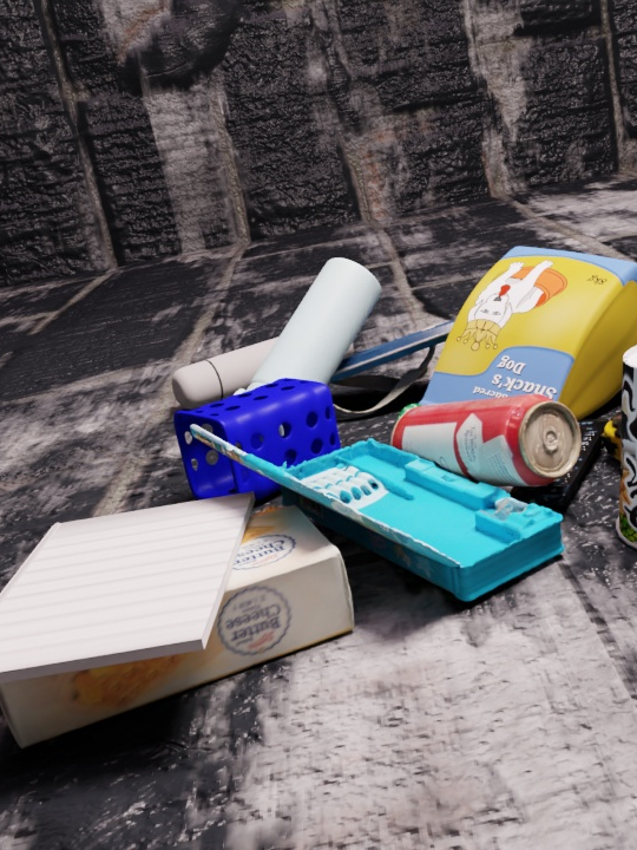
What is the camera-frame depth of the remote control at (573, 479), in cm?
85.9
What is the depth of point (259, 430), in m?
0.91
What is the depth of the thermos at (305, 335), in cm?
107.3
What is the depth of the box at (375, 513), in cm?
75.0
